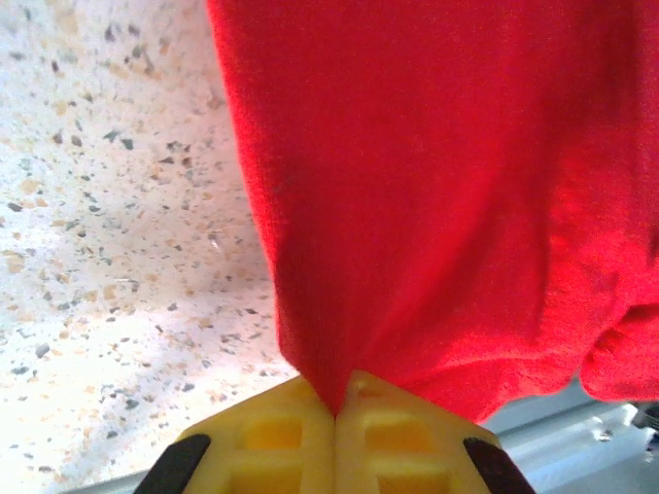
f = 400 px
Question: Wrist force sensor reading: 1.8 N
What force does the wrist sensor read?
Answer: 1.8 N

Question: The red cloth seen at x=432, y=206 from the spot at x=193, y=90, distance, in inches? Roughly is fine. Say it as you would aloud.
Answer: Three inches.

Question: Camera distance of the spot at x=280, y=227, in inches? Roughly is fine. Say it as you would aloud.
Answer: Four inches.

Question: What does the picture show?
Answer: A gripper with yellow fingers is at the edge of a piece of red fabric lying on a pale speckled surface.

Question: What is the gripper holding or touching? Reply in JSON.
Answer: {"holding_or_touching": "red cloth"}

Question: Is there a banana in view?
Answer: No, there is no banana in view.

